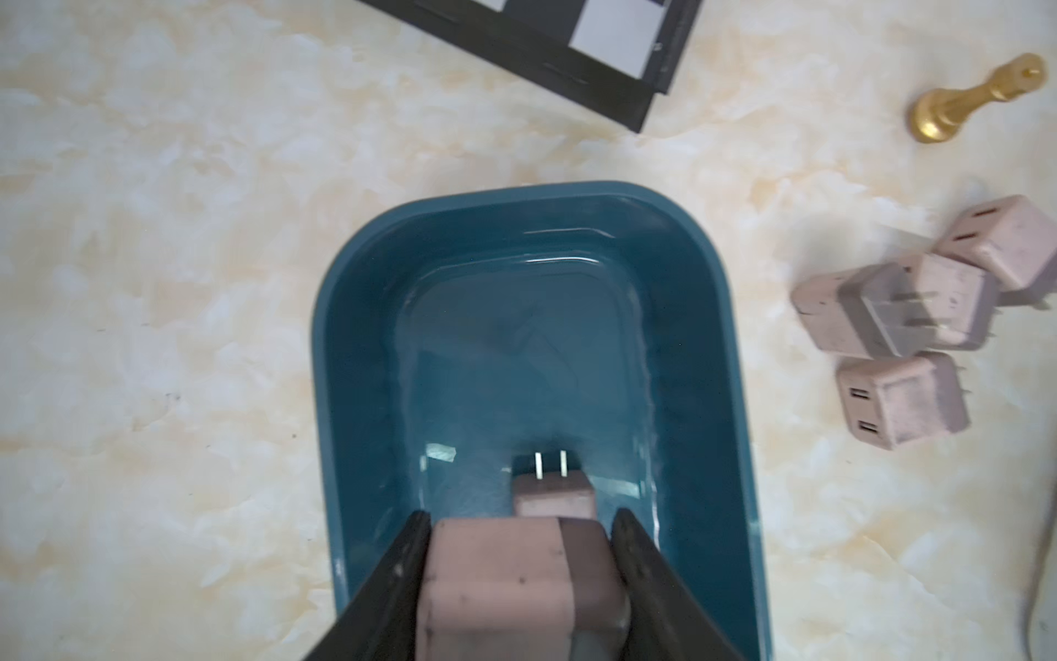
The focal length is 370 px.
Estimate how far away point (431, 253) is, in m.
0.184
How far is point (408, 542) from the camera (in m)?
0.081
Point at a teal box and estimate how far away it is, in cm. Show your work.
Location: (714, 320)
Endpoints: (320, 453), (746, 415)
Size in pixels = √((746 − 320)² + (453 − 415)²) = 428 px
Physical size ≈ 16.5 cm
Distance from the camera = focal length × physical size / size in pixels = 370 × 16.5 / 428 = 14.3 cm
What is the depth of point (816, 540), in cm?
21.6
